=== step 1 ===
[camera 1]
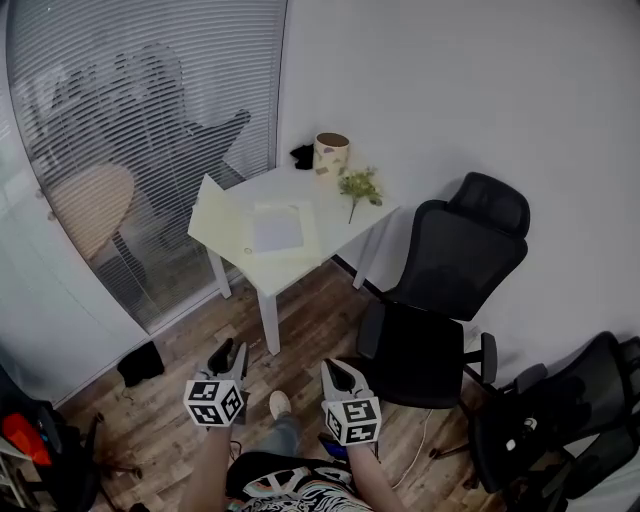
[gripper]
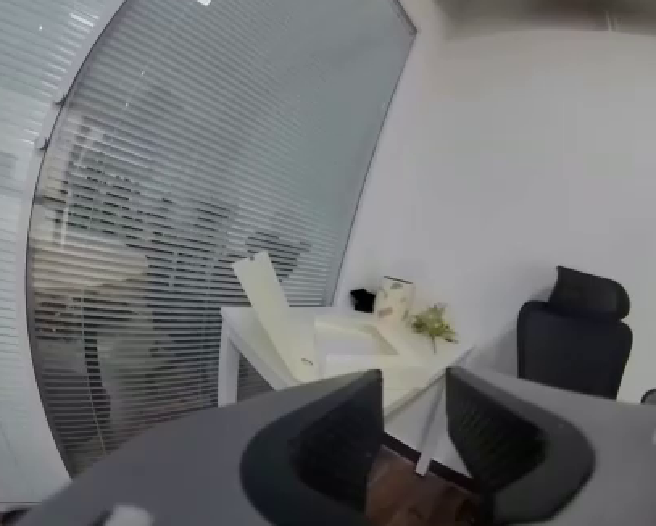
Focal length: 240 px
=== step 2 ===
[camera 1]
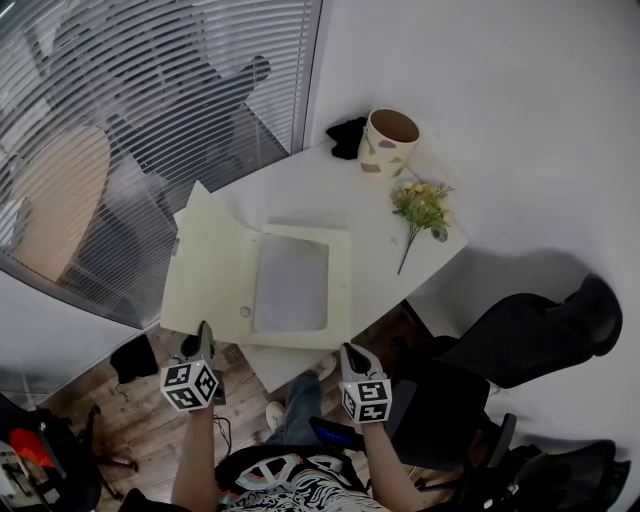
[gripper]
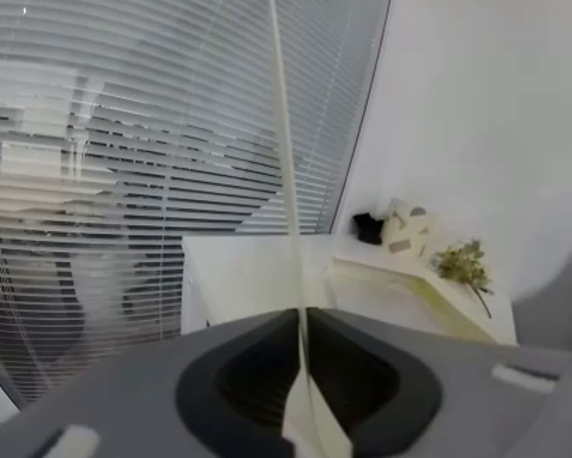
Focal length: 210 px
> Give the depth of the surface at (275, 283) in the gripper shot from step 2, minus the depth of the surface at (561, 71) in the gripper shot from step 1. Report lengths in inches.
-10.6
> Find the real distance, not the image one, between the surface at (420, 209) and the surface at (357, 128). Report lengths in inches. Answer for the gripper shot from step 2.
13.8
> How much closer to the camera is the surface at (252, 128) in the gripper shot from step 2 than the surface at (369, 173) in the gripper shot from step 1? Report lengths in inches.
24.6
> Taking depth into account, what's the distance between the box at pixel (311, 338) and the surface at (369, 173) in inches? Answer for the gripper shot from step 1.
31.3
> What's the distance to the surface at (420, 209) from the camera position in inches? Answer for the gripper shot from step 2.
24.9
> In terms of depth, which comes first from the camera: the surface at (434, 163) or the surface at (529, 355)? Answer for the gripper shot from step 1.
surface at (529, 355)
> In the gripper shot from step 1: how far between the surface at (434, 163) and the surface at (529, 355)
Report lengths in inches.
40.4
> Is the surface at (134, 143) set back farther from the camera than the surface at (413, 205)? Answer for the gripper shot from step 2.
No.
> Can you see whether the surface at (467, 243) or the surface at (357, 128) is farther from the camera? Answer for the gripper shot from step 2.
surface at (357, 128)
